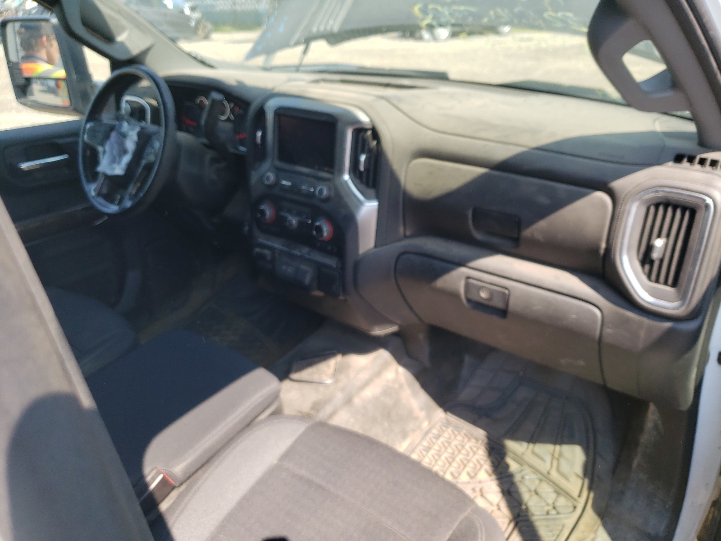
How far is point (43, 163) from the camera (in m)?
1.554
